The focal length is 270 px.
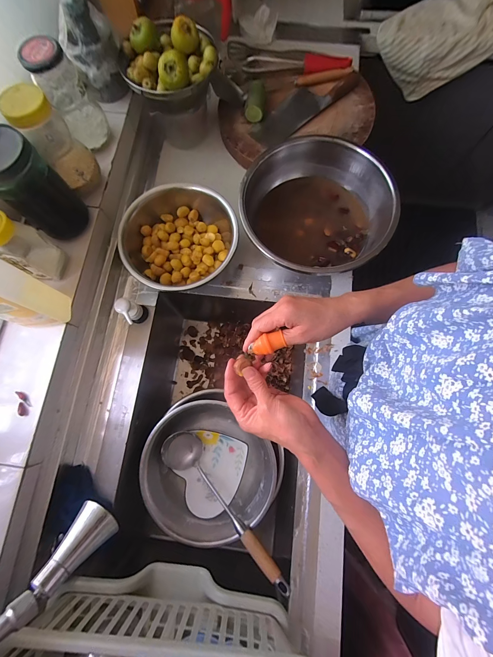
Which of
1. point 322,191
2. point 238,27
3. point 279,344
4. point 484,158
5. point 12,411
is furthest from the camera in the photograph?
point 484,158

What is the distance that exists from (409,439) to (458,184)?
1523mm

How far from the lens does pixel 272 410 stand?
0.32 meters

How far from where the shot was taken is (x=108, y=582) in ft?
1.52

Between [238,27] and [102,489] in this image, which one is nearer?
[102,489]

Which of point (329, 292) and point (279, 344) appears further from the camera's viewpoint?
point (329, 292)

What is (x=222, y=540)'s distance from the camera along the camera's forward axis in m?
0.56

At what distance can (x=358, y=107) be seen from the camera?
2.211 ft

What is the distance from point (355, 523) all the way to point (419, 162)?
4.698 feet

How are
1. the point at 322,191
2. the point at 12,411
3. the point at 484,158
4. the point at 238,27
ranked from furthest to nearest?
the point at 484,158, the point at 238,27, the point at 322,191, the point at 12,411

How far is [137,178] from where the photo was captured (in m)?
0.70

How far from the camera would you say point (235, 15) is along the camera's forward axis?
0.78m

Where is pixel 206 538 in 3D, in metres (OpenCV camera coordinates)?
(-0.083, 0.438, 0.566)

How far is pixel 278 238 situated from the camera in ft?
2.02

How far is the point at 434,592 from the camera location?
189mm

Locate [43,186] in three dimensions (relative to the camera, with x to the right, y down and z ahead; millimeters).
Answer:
(-339, -238, 454)

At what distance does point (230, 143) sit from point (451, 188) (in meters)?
1.20

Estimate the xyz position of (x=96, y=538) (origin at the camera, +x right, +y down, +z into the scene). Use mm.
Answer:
(-177, 247, 319)

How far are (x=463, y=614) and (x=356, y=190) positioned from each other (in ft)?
2.20

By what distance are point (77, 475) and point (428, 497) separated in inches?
23.51

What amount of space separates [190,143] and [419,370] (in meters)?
0.74

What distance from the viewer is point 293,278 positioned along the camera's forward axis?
625 mm
